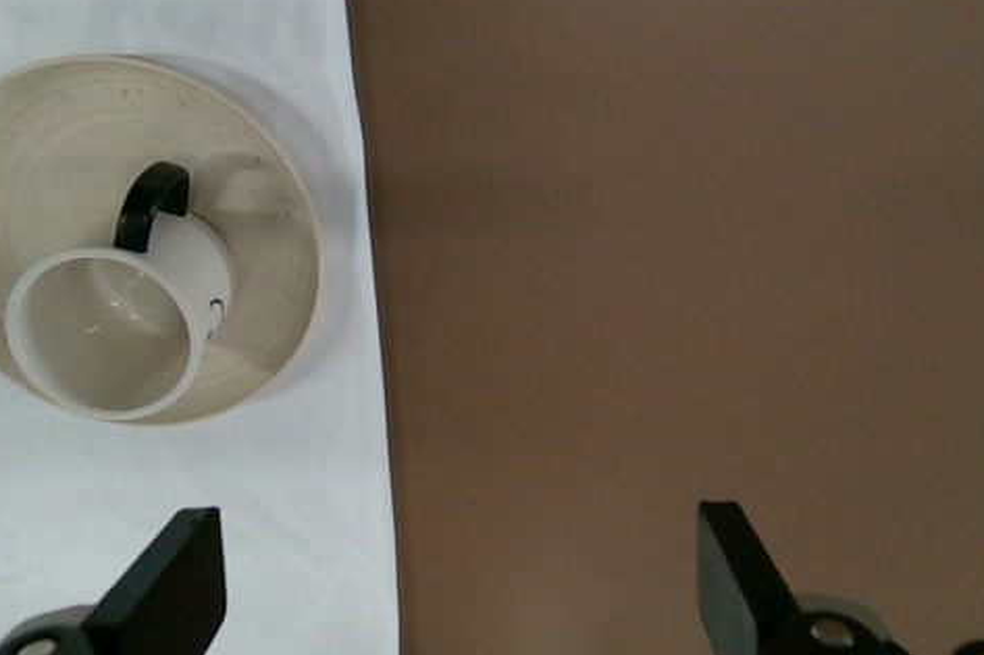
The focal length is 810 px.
The fingertips would draw even with the white mug located at (x=105, y=327) after a forward move of 0.321 metres.
Measured left/right from the fingertips, the white mug located at (x=105, y=327) sits 0.235 metres to the left.
